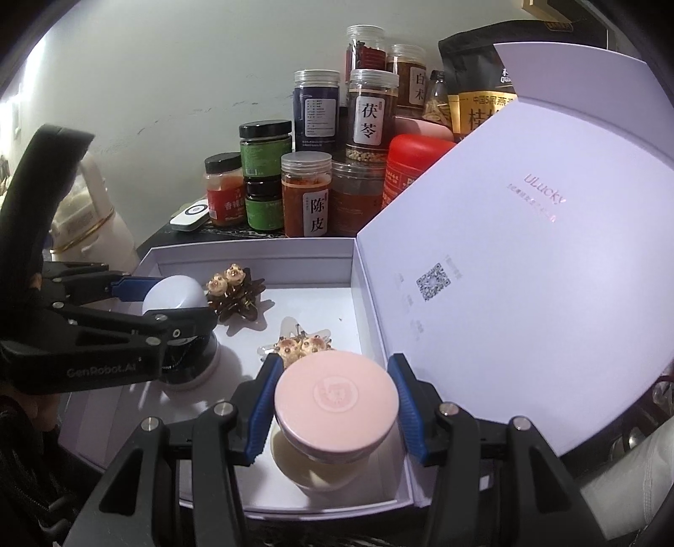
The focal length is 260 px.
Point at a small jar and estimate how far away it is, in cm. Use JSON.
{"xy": [307, 171], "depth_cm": 26.6}
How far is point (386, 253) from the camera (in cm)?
19.3
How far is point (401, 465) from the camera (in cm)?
10.2
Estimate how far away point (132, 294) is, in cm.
14.8
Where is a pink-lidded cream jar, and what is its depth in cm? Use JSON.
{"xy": [335, 401], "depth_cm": 9.3}
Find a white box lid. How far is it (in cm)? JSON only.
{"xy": [551, 325], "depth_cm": 7.8}
